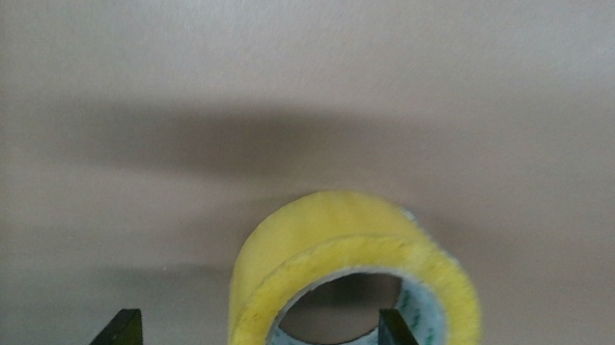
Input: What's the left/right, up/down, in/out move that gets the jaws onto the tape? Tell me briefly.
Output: 2.7 centimetres to the right, 3.8 centimetres up and 1.1 centimetres back in the hand's frame.
